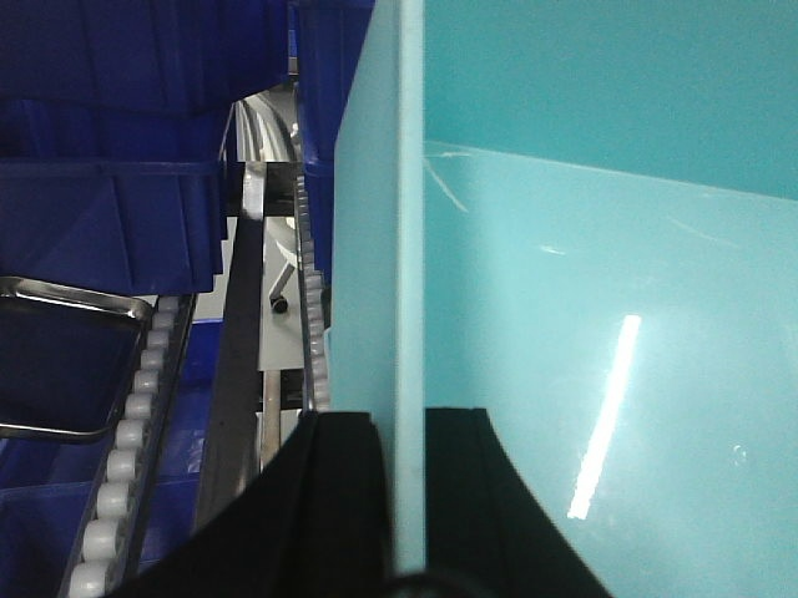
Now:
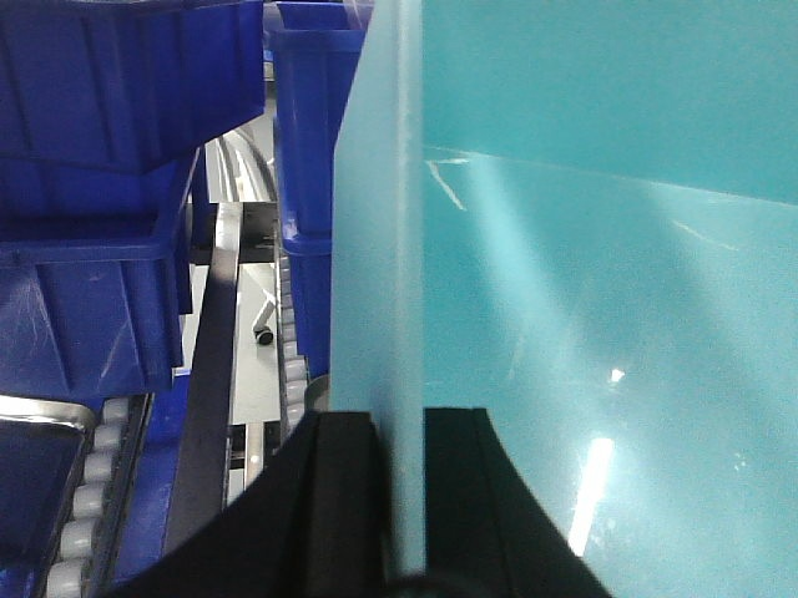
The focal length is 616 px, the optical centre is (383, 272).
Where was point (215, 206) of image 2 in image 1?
[242, 164]
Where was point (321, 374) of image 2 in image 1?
hidden
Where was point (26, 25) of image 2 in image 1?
out of view
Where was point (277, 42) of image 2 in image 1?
out of view
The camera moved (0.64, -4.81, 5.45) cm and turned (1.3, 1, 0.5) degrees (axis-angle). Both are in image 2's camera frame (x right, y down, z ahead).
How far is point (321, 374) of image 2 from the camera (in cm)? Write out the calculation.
Match in image 1: hidden, so can't triangulate
Depth by eye ≈ 64.0 cm
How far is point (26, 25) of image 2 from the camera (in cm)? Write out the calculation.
Match in image 1: out of view, so can't triangulate
Depth by eye ≈ 55.2 cm
